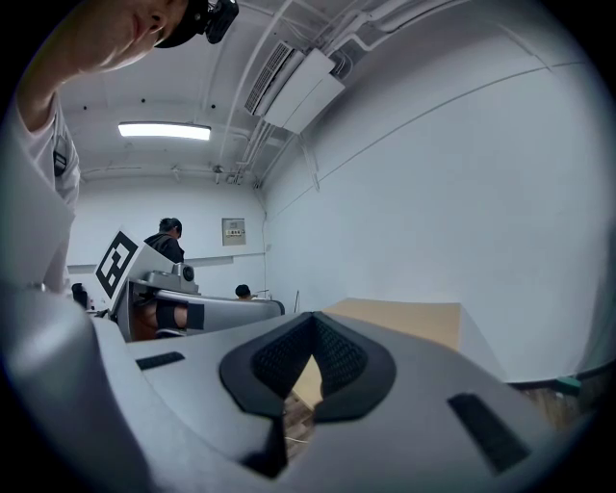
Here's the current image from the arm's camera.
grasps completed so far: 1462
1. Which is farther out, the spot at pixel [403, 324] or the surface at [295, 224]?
the surface at [295, 224]
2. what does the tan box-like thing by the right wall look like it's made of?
cardboard or wood, by the look of it
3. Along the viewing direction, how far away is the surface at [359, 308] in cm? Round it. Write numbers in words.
one hundred six centimetres
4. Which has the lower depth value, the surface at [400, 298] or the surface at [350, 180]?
the surface at [400, 298]
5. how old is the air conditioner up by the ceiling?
can't tell from a photo
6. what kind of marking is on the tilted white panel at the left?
it has a blocky black and white square marker printed on it.
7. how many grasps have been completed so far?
1462 grasps have been completed so far.
